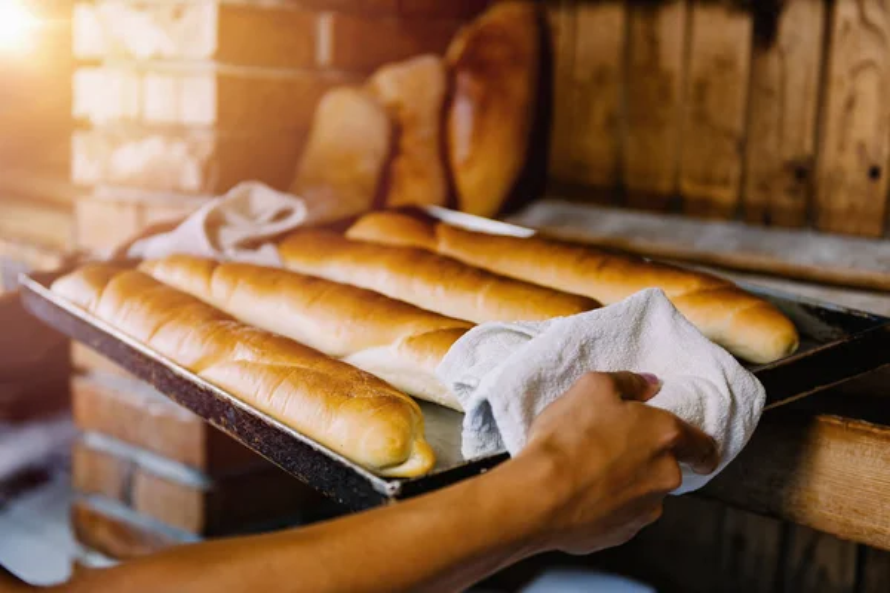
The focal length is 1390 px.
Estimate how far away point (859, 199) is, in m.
1.321
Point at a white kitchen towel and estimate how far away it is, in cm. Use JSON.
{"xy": [602, 346], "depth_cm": 86.9}
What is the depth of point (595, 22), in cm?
149.7
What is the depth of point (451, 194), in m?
1.478
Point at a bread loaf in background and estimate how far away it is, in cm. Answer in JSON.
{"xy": [600, 279], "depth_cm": 107.3}
